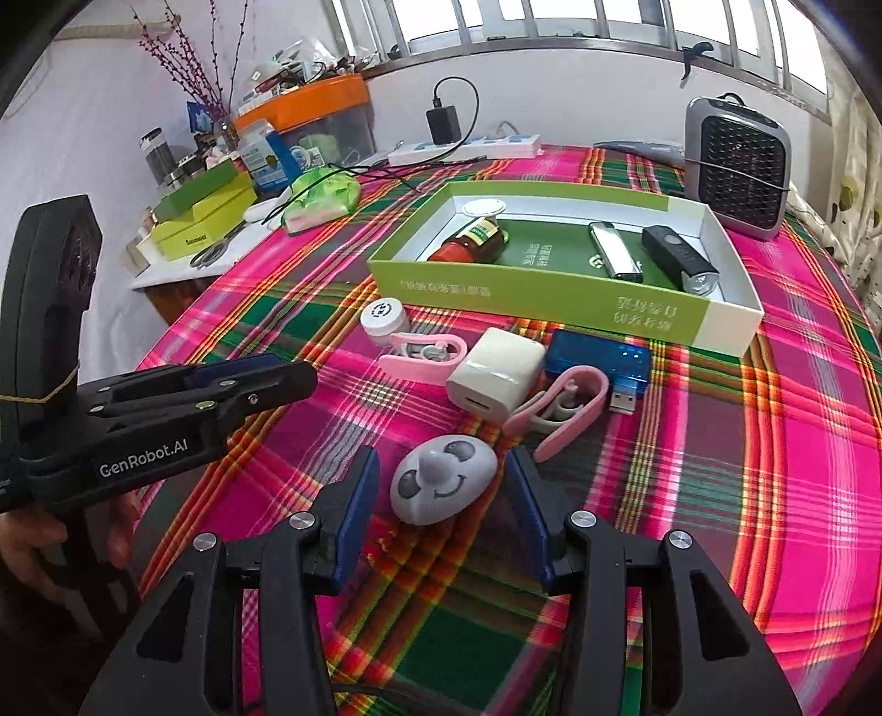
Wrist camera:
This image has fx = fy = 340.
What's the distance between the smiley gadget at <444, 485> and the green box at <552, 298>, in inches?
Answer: 4.5 in
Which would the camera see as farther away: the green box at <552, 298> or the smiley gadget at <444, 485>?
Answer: the green box
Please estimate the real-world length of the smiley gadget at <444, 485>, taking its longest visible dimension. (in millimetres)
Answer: 45 mm
